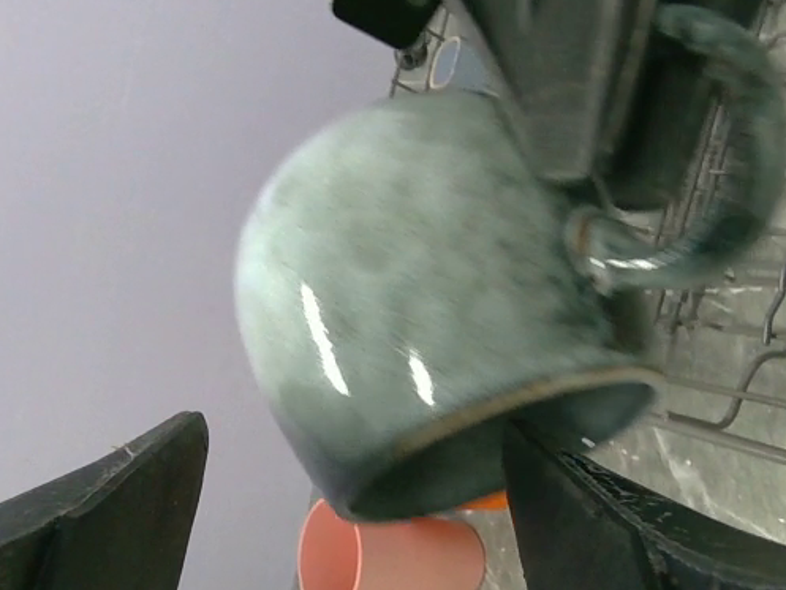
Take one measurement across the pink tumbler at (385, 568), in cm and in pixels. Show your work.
True span: about 14.6 cm
Endpoints: (297, 556), (482, 583)
Apparent span = sqrt((482 - 297)^2 + (583 - 556)^2) = 187 px
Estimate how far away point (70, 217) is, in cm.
58.7
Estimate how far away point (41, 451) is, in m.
0.59
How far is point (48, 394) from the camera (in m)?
0.59
